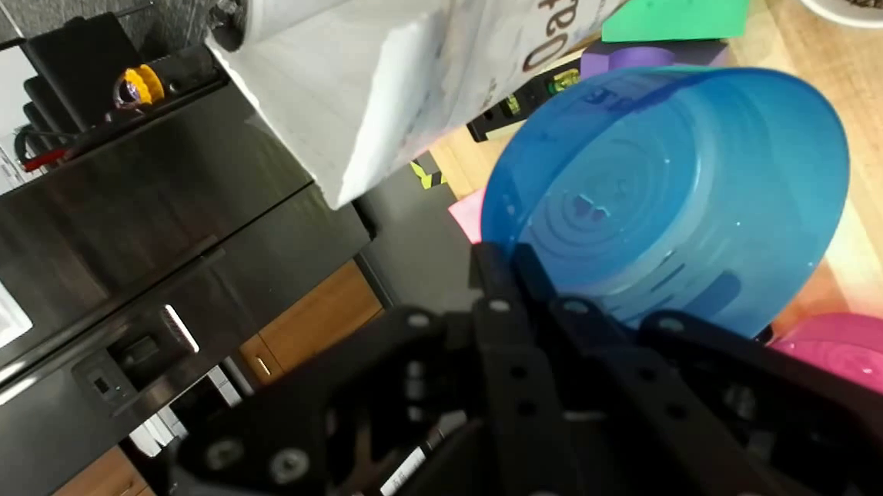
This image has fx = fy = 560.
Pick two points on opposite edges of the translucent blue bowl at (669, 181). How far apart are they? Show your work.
True size ≈ 11.1 cm
Edges: (491, 179), (841, 210)
Size in the image = √((841 − 491)² + (210 − 179)²) = 351 px
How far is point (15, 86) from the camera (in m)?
3.117
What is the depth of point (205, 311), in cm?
230.4
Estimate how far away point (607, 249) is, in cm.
21.7
